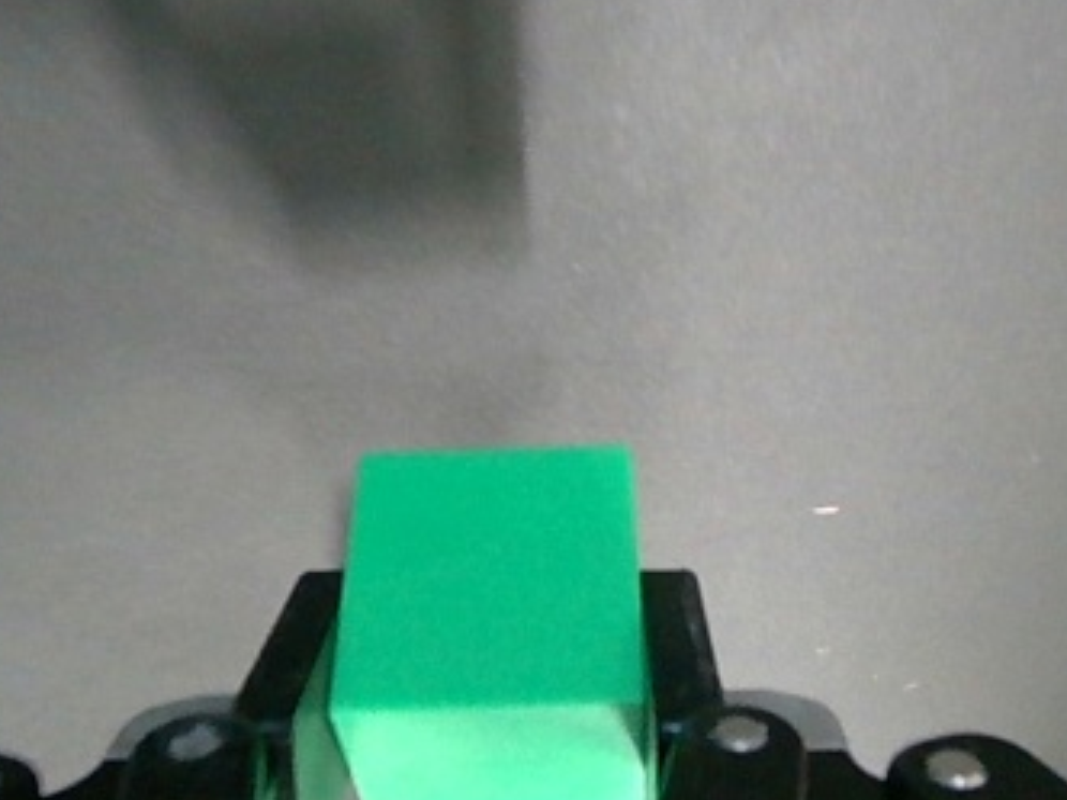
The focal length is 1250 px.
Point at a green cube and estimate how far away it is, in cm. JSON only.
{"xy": [493, 653], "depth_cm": 13.5}
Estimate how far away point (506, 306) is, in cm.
21.0
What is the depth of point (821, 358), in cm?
22.8
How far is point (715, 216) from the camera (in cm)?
20.0
